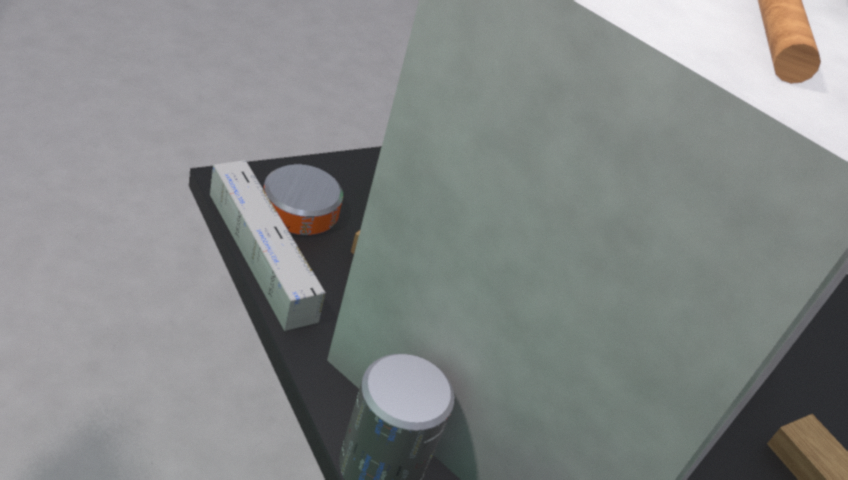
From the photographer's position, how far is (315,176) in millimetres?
984

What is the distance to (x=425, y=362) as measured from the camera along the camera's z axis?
722 millimetres

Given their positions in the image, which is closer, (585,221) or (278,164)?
(585,221)

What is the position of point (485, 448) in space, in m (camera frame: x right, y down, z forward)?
(0.051, 0.172, 0.742)

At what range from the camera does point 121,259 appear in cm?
186.1

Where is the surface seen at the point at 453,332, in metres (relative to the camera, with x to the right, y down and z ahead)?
(0.023, 0.073, 0.711)

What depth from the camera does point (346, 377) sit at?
834 mm

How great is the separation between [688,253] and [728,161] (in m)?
0.067

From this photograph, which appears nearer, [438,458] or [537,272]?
[537,272]

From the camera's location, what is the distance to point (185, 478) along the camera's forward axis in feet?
5.016

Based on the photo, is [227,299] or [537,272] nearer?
[537,272]

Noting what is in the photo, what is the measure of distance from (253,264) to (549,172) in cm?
40.5

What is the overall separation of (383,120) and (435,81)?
1.857 metres

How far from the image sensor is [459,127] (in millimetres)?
622

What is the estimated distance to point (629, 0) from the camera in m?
0.545

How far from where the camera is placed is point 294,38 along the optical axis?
2667 mm

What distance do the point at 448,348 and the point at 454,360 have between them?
0.011 meters
